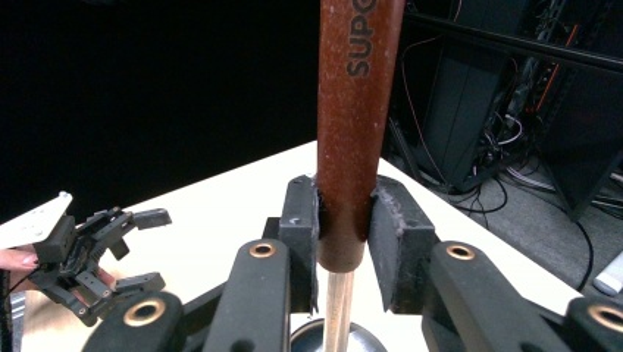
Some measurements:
**Question:** For this image, determine the depth of the spot at (437, 251). [centimetres]
**Answer:** about 6.8 centimetres

**Question:** For this image, determine the depth of the spot at (91, 321). [centimetres]
**Answer:** about 29.2 centimetres

**Question:** For this image, determine the depth of the spot at (537, 72). [centimetres]
**Answer:** about 145.6 centimetres

**Question:** For this image, determine the depth of the spot at (256, 140). [centimetres]
**Answer:** about 106.3 centimetres

**Question:** For this image, determine the depth of the spot at (88, 21). [centimetres]
**Answer:** about 67.4 centimetres

**Question:** For this image, determine the depth of the spot at (567, 156). [centimetres]
**Answer:** about 137.4 centimetres

**Question:** In this picture, how far from the camera is the spot at (570, 217)? [centimetres]
**Answer:** about 126.6 centimetres

